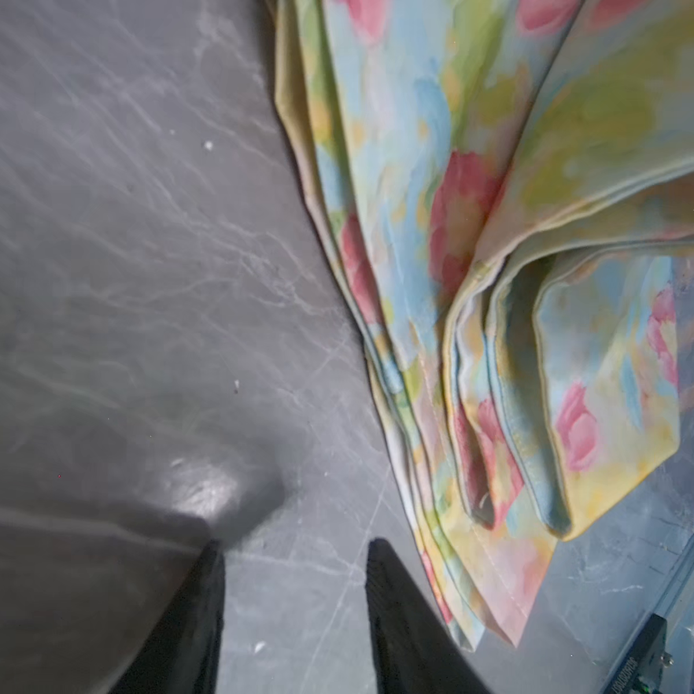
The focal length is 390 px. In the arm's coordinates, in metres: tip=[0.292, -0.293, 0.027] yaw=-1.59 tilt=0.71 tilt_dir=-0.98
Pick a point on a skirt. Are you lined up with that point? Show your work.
Skirt: pixel (507, 240)
Going straight down, the gripper lands at: (263, 535)
Gap right in the picture ≈ 0.060 m
Gap up in the picture ≈ 0.075 m
Picture right, in the arm's axes = (cos(yaw), sin(yaw)) = (cos(-1.59), sin(-1.59)) = (-0.019, -1.000)
Picture up, in the arm's axes = (-sin(yaw), cos(yaw)) = (1.000, -0.019)
Move = gap right × picture right + gap up × picture up = 0.060 × (-0.019, -1.000) + 0.075 × (1.000, -0.019) = (0.074, -0.061) m
Target = tip + move = (0.292, -0.293) + (0.074, -0.061) = (0.366, -0.354) m
Length of the move = √(0.074² + (-0.061)²) = 0.096 m
Lined up (within 0.02 m)? 0.096 ≥ 0.02, so no
